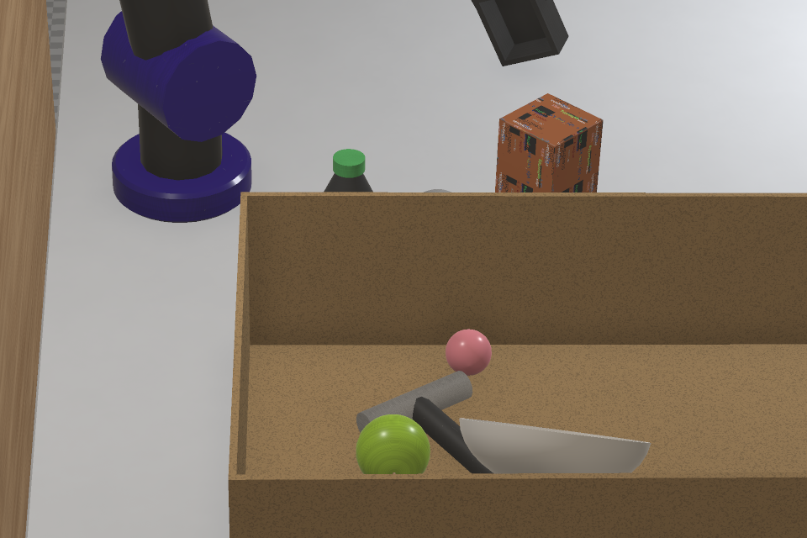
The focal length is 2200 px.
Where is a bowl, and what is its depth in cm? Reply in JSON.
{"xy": [549, 449], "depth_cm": 177.2}
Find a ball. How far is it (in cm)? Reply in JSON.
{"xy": [468, 351], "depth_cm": 200.9}
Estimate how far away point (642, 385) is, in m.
2.031
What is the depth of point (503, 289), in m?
2.041
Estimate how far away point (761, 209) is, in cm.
200.1
